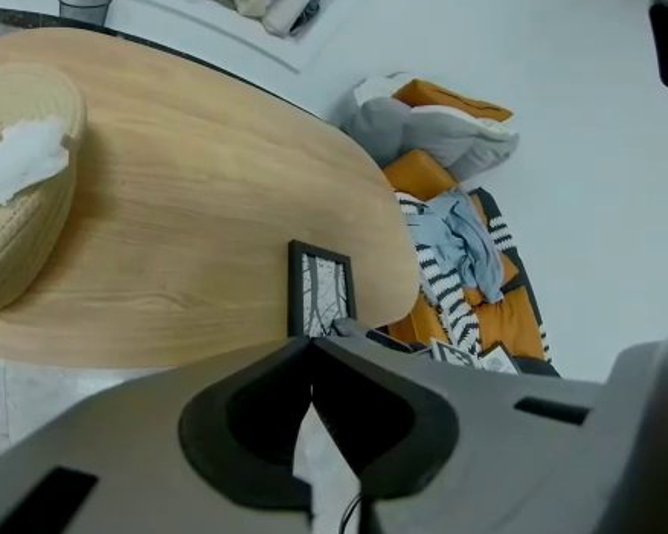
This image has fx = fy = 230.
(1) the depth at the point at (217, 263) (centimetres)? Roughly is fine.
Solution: 23 centimetres.
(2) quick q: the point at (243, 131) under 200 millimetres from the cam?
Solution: No.
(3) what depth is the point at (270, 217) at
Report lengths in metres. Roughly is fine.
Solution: 0.30 metres.
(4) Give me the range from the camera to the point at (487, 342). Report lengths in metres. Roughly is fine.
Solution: 0.88 metres.
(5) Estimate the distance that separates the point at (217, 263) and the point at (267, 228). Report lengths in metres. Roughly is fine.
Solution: 0.09 metres.
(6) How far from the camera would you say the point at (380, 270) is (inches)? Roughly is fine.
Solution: 18 inches.
